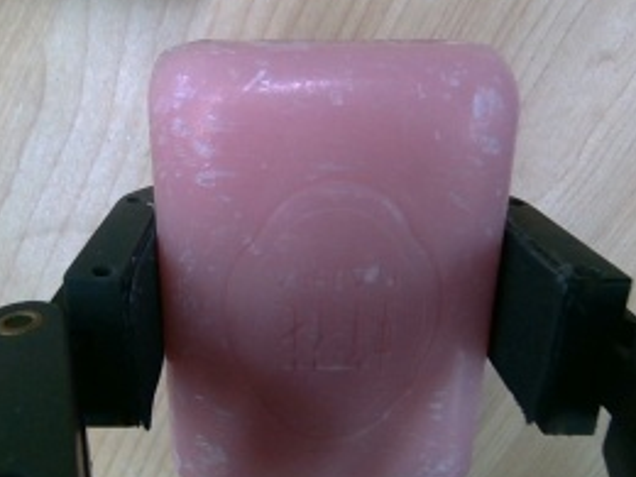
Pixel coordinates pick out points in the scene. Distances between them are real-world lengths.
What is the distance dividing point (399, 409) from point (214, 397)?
28 mm

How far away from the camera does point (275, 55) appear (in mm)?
65

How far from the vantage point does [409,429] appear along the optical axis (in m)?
0.08

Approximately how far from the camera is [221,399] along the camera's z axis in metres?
0.08

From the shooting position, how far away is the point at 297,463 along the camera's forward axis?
0.08 m

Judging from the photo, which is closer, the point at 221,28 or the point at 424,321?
the point at 424,321

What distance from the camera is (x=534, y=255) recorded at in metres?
0.08

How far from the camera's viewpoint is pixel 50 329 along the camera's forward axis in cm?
6.5

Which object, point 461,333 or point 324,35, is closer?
point 461,333

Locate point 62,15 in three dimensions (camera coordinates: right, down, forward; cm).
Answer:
(-6.6, -5.8, 12.9)

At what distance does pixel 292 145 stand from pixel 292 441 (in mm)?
46

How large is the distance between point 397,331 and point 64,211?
0.11 m

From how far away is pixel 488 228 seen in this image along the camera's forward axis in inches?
2.97

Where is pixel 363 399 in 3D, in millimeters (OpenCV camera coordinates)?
(6, 24, 81)

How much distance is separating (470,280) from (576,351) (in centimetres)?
1.6

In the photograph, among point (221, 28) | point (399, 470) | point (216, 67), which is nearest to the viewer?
point (216, 67)

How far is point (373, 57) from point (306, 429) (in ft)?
0.18

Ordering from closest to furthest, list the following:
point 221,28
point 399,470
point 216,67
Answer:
point 216,67
point 399,470
point 221,28

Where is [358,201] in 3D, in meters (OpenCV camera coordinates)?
(0.005, -0.005, 0.069)

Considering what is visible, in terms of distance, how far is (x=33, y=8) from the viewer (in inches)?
5.01

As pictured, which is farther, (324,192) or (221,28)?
(221,28)

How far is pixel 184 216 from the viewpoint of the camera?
0.07 meters
